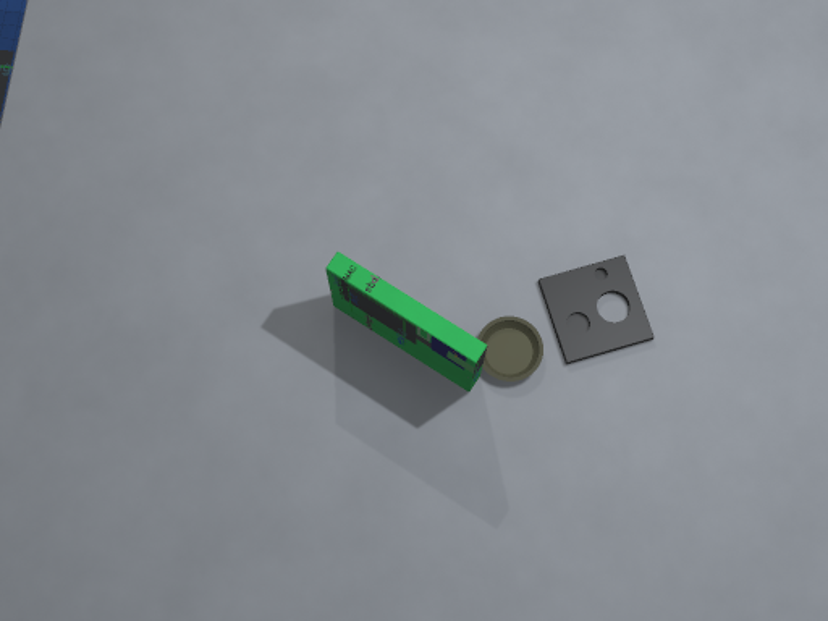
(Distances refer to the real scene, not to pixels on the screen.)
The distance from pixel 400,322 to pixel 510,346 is 13 cm.
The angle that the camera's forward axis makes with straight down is 16°.
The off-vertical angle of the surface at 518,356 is 90°.
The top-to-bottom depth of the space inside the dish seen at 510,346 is 1 cm.
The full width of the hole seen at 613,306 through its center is 3 cm.
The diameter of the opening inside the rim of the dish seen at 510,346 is 5 cm.
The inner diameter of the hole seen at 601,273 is 1 cm.
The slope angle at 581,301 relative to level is 0°.
